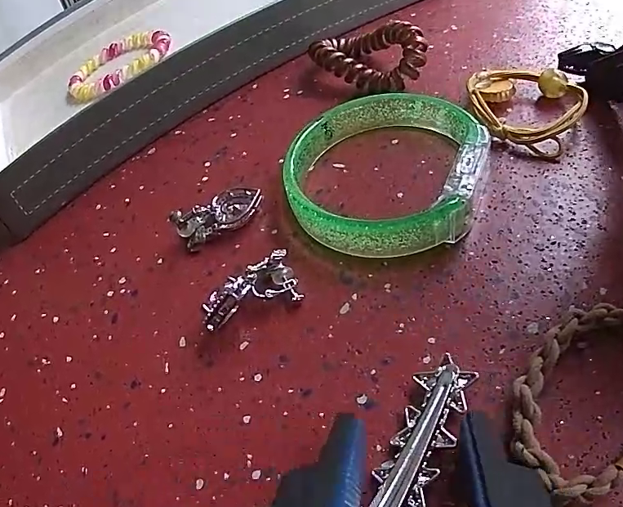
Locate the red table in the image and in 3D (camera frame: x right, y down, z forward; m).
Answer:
(79, 434), at (-0.080, 0.057, 0.148)

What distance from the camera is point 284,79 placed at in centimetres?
24.4

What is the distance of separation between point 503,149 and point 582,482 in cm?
12.8

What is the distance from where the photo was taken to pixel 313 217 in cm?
16.2

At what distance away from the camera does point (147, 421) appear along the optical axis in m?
0.146

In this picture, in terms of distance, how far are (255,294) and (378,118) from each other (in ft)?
0.298

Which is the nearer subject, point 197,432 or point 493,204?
point 197,432

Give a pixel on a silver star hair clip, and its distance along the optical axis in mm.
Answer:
[420, 459], 114 mm

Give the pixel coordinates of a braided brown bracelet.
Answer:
[602,401]

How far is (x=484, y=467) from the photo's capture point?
0.086m

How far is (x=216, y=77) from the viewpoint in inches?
9.20

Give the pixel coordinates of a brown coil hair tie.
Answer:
(371,53)

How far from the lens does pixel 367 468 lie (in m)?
0.122

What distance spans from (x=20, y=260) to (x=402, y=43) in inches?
7.88

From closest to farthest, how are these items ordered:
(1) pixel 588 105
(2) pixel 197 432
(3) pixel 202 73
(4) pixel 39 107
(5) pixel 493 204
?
1. (2) pixel 197 432
2. (5) pixel 493 204
3. (1) pixel 588 105
4. (3) pixel 202 73
5. (4) pixel 39 107

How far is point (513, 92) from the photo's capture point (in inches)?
7.70

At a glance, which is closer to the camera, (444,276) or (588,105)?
(444,276)

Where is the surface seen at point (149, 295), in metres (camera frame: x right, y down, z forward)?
(-0.059, 0.014, 0.176)

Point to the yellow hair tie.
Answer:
(526,106)

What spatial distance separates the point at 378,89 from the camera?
0.215 meters

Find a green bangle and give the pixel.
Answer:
(382,175)

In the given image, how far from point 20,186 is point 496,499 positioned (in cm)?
22.1

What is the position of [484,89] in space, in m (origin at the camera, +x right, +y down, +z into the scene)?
(0.070, -0.070, 0.196)
